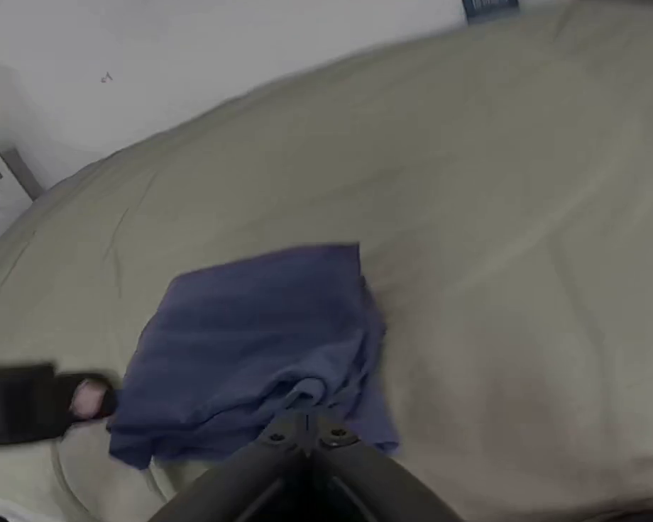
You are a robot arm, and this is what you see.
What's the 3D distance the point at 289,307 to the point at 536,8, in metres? 1.012 m
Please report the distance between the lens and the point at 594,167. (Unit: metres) 0.340 m
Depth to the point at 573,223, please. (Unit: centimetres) 30.8 cm
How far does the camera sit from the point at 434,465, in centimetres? 22.1 cm
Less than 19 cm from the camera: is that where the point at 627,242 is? no
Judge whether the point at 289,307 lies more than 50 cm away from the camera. no
